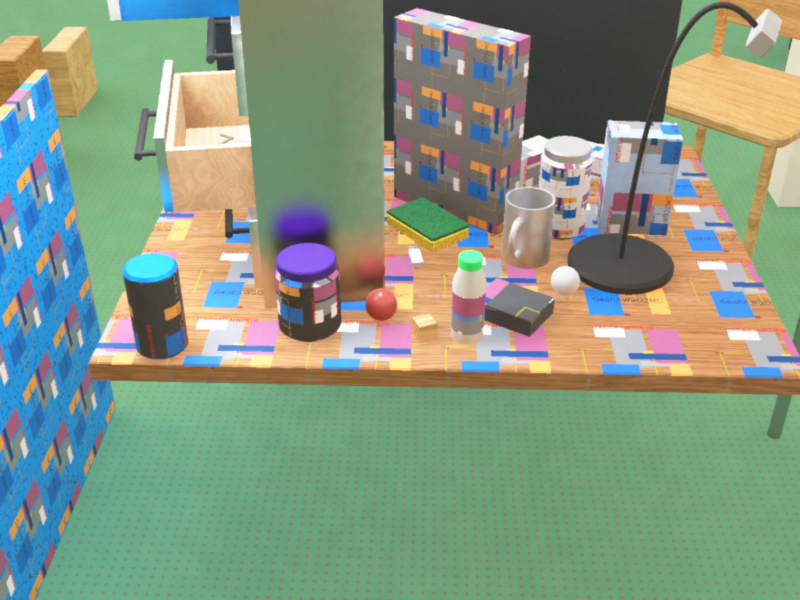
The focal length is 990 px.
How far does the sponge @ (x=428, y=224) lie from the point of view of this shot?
1.49 m.
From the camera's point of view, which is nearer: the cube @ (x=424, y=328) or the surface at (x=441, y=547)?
The cube @ (x=424, y=328).
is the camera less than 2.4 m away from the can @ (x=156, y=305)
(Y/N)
Y.
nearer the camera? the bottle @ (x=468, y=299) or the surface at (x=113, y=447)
The bottle @ (x=468, y=299).
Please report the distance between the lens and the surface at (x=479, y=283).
1.24 m.
